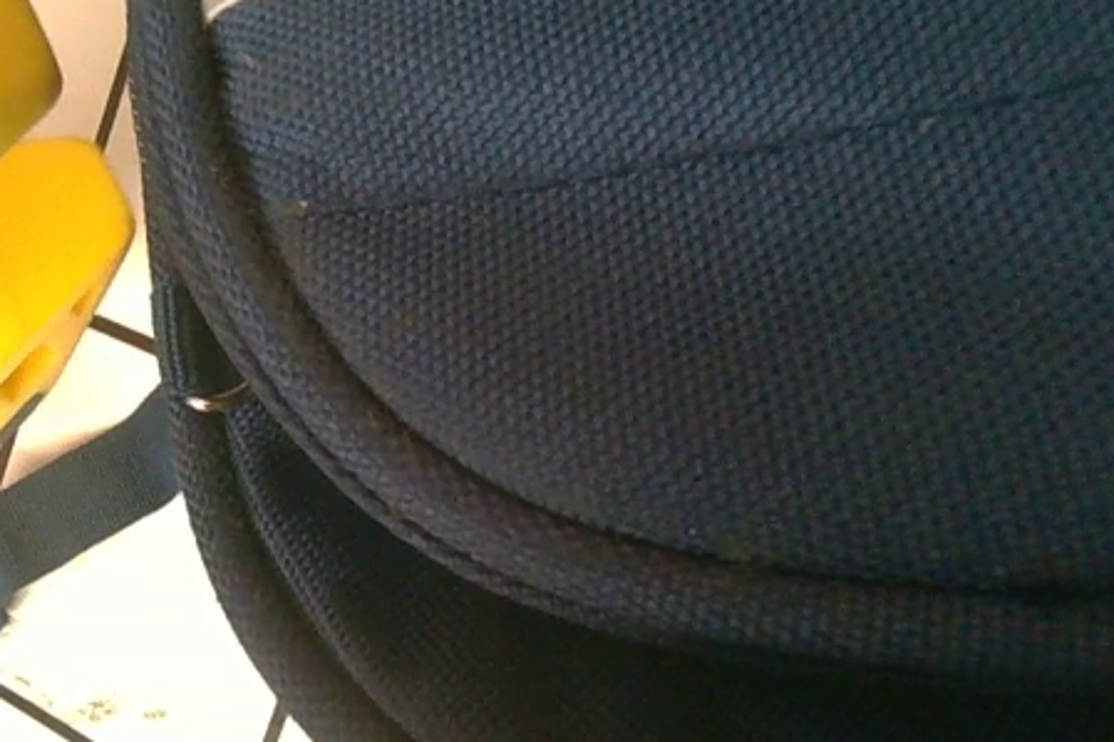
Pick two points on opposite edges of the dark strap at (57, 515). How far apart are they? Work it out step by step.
Physical span: about 2.5 cm
Opposite edges: (26, 476), (84, 550)
Span in pixels = sqrt((84 - 26)^2 + (550 - 476)^2) = 94 px
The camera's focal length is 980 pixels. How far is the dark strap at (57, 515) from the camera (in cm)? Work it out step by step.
Distance from the camera = focal length * physical span / span in pixels = 980 * 2.5 / 94 = 26.1 cm
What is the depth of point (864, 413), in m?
0.071
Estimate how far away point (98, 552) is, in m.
0.246
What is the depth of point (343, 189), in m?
0.085
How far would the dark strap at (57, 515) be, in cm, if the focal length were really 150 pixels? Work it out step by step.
Distance from the camera = focal length * physical span / span in pixels = 150 * 2.5 / 94 = 4.0 cm
